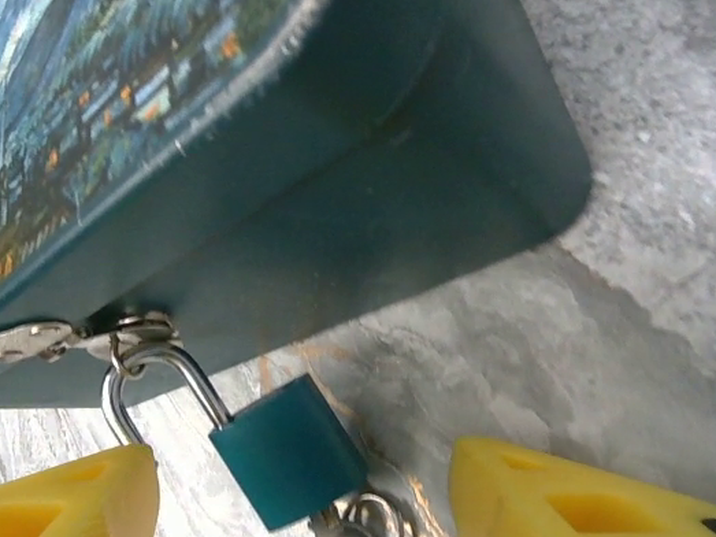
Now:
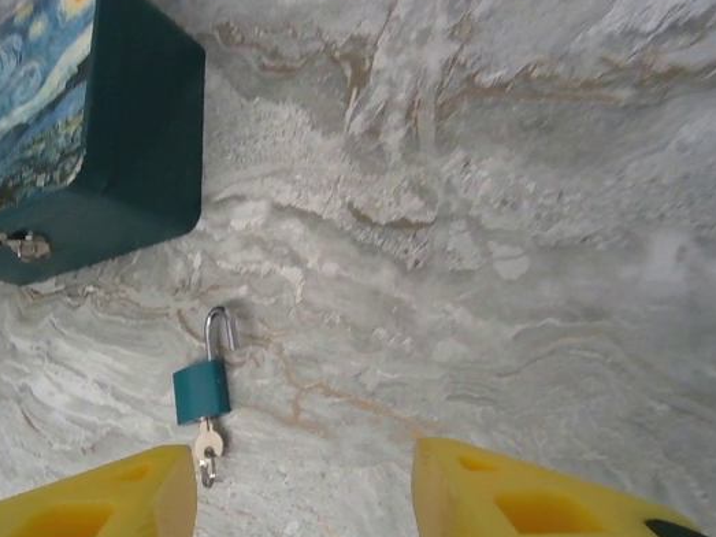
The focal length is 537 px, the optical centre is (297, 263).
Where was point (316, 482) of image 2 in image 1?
out of view
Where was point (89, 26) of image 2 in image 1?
out of view
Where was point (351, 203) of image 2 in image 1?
out of view
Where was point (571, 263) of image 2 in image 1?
out of view
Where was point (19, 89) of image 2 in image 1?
out of view
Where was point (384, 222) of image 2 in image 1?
out of view
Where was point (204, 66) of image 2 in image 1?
out of view
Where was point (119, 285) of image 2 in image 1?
hidden
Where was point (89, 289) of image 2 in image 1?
hidden
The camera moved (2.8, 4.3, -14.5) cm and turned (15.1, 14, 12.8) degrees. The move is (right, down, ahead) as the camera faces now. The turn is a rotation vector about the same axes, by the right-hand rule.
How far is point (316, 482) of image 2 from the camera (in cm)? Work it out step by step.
Same point in image 1: out of view, so can't triangulate
Estimated depth ≈ 20.7 cm
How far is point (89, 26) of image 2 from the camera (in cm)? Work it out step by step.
Same point in image 1: out of view, so can't triangulate
Estimated depth ≈ 24.5 cm
